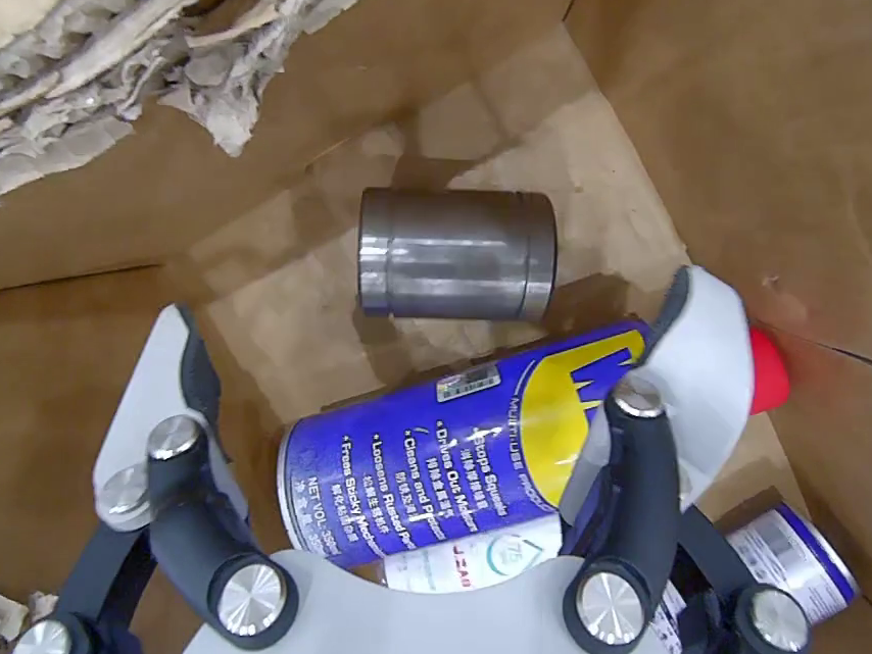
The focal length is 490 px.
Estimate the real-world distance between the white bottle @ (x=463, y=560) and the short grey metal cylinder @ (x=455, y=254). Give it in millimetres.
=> 129 millimetres
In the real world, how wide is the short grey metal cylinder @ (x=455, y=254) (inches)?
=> 1.9 inches
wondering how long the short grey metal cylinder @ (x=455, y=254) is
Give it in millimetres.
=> 72 millimetres
